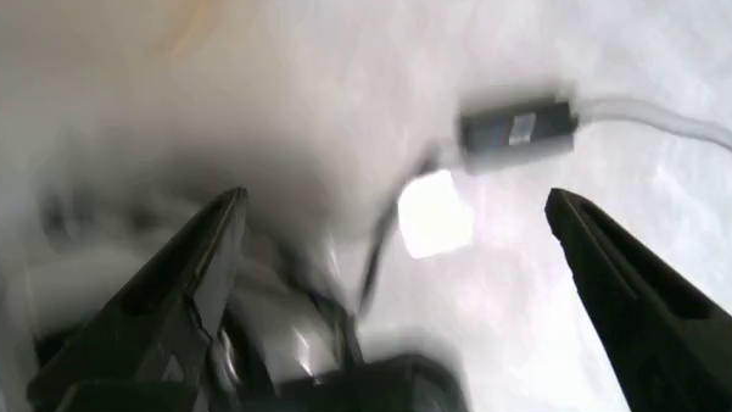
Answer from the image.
<question>I need the actual distance from pixel (384, 251) to pixel (546, 98), not the on-screen one. Report lengths in metres.</question>
<answer>Approximately 0.429 m.</answer>
<question>Could you figure out which of pixel (384, 251) and pixel (201, 93) is farther away?</question>
<answer>Pixel (384, 251).</answer>
<question>Could you estimate how far pixel (485, 60) is from the camera (metres)?</question>
<answer>Approximately 0.719 m.</answer>
<question>distance from camera to pixel (546, 98) (metres)?</question>
<answer>Approximately 0.736 m.</answer>
<question>Distance of pixel (335, 106) relative to pixel (201, 93) (metres)?</question>
<answer>Approximately 0.238 m.</answer>
<question>What's the z-distance of pixel (462, 240) from the camera (metres)?</question>
<answer>Approximately 0.832 m.</answer>
<question>What depth would a depth sensor at the camera report for pixel (658, 230) (metres)?</question>
<answer>Approximately 0.845 m.</answer>
<question>Looking at this photo, what's the depth of pixel (335, 106) (metres)?</question>
<answer>Approximately 0.737 m.</answer>
